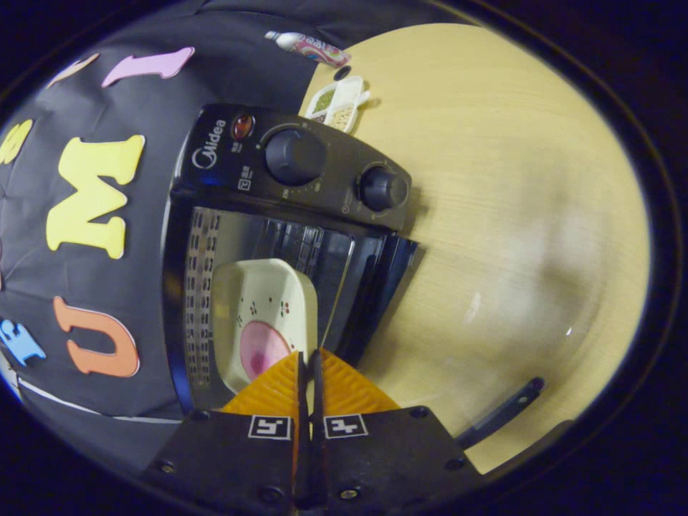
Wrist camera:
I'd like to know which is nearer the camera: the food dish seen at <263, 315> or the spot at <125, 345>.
The food dish seen at <263, 315>.
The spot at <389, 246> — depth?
~19.9 cm.
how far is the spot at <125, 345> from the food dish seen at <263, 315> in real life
~63.7 cm.
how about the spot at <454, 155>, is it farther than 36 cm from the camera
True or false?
False.
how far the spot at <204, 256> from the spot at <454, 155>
~25.8 cm.
